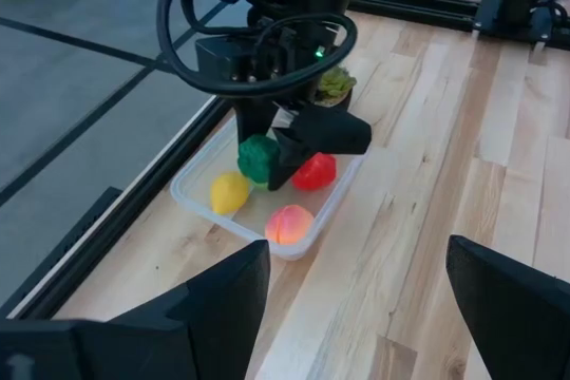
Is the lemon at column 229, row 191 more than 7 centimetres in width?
nope

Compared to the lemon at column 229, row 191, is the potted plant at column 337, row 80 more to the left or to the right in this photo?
right

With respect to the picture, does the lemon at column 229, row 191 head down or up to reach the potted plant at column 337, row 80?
up

